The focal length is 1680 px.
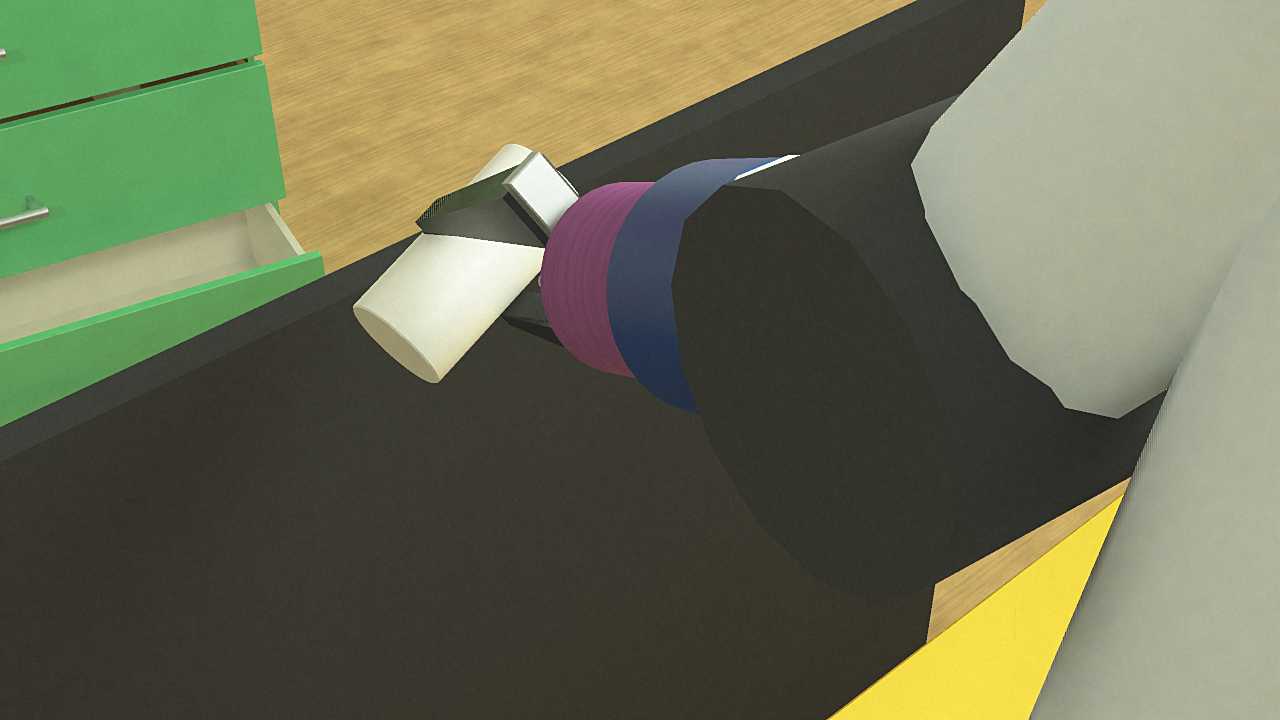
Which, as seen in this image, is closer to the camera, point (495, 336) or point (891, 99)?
point (495, 336)

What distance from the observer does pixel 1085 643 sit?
33.6cm

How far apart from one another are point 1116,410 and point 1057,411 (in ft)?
0.05

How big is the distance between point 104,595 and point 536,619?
0.30 m

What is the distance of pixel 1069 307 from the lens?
0.30 m

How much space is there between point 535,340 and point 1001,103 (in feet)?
1.88

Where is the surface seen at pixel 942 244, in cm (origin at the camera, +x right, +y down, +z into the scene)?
(5.7, -2.2, 31.9)

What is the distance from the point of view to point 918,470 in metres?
0.32

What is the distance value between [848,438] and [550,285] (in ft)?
0.56

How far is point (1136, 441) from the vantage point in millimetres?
346

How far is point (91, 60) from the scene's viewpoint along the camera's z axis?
5.090 feet

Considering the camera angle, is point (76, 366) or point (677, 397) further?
point (76, 366)

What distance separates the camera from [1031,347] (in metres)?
0.31

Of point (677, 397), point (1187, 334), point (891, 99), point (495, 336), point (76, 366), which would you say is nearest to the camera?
point (1187, 334)

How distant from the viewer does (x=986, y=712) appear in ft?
2.69

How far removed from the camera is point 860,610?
1.27 m

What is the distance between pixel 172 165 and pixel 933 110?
4.584 feet

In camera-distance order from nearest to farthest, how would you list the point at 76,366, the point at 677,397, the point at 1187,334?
the point at 1187,334
the point at 677,397
the point at 76,366

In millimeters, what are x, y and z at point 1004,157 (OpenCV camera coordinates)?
(64, -36, 296)

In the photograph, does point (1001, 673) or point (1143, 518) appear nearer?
point (1143, 518)

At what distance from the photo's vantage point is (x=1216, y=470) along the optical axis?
27.9 centimetres

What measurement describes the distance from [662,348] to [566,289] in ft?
0.21

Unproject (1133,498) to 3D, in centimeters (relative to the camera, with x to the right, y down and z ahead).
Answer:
(9.2, 2.6, 31.2)
